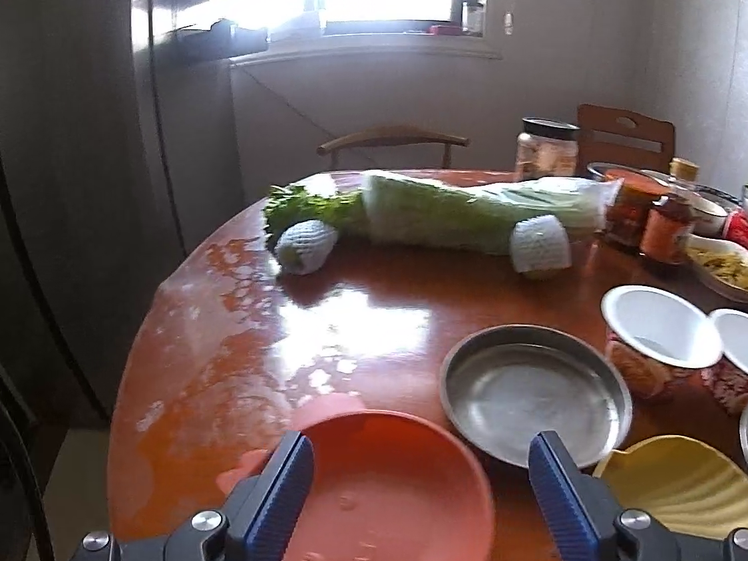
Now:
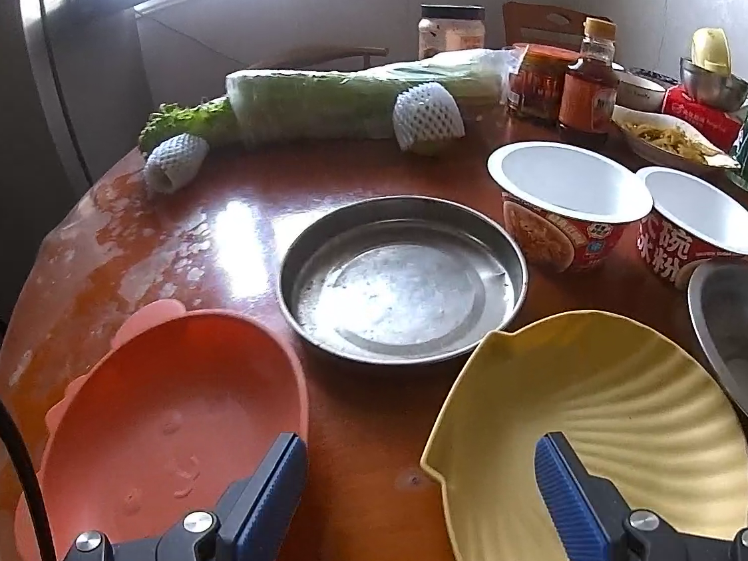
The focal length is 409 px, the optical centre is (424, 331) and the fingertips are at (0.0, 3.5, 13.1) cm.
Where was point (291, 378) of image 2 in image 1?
[470, 477]
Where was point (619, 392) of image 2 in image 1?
[688, 495]
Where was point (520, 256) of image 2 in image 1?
[624, 389]
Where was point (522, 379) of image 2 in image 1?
[626, 484]
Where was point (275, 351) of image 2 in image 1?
[456, 455]
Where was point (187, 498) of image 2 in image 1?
out of view
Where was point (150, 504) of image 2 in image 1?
out of view
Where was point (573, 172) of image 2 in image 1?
[663, 317]
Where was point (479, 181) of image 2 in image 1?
[577, 307]
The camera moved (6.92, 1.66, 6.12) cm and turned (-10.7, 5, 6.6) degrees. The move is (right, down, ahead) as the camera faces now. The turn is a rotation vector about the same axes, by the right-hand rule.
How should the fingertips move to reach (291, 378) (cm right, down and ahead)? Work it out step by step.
Same point in image 1: (470, 477)
Lens distortion: small
With the camera's turn undone = (470, 477) rotated by (10.7, -5, -6.6) degrees = (444, 391)
Disparity in x = 444 − 291 = 153 px
Pixels from centre = 444 − 424 = 20 px
Depth = (focal length × move right − pixels from centre × move ahead) ÷ disparity = (409 × 6.92 − 20 × 6.12) ÷ 153 = (2830.28 − 122.4) ÷ 153 = 2707.88 ÷ 153 = 17.7 cm
Right of the camera ≈ -6.0 cm
Down from the camera ≈ 2.1 cm
From the fingertips = (right, down, depth) − fingertips = (-6.0, 2.1, 17.7) − (0.0, 3.5, 13.1) = (-6.0, -1.4, 4.6) cm
Between the fingers? no
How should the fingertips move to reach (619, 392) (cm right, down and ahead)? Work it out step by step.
Same point in image 1: (688, 495)
Lens distortion: too large to triangulate
Estimated depth ≈ 18.6 cm
Right of the camera ≈ 9.7 cm
Down from the camera ≈ 3.0 cm
From the fingertips = (right, down, depth) − fingertips = (9.7, 3.0, 18.6) − (0.0, 3.5, 13.1) = (9.7, -0.5, 5.5) cm
Between the fingers? no
